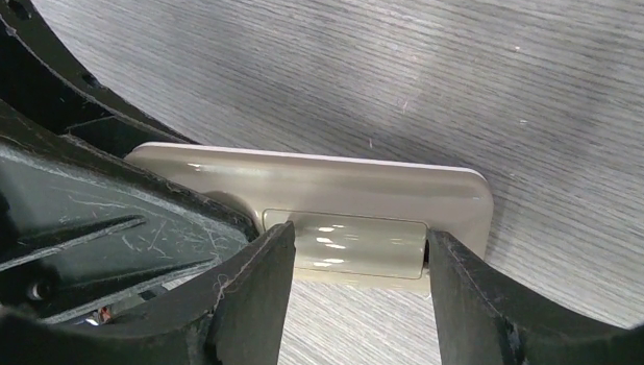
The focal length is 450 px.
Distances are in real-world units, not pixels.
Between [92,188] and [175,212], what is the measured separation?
0.025 metres

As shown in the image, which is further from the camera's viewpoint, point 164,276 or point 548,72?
point 164,276

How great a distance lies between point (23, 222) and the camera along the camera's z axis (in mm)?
155

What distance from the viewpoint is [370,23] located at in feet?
0.535

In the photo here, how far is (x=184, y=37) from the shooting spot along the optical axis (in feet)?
0.747

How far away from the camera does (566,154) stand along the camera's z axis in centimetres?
13.6

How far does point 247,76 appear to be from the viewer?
0.211 meters

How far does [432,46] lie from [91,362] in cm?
13.7

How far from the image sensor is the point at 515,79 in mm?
138

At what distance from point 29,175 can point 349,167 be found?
9.7 cm

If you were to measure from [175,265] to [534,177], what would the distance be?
12.5cm

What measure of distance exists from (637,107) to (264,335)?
11.9 cm

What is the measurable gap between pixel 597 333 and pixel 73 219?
5.93 inches

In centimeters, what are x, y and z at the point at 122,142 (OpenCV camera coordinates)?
(-7.4, -1.5, 17.6)

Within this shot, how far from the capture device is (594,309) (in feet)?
0.482

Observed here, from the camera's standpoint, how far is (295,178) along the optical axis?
15.1 cm

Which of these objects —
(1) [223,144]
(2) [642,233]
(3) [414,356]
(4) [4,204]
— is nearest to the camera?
(2) [642,233]

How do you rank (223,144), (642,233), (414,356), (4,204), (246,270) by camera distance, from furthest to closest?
(223,144), (414,356), (4,204), (642,233), (246,270)

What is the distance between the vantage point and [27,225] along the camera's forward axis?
6.11 inches

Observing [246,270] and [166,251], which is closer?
[246,270]

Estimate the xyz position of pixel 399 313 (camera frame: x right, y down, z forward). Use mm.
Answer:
(36, 61, 205)

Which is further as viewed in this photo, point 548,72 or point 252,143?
point 252,143

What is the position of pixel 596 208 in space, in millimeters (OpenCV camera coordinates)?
(88, 8, 136)
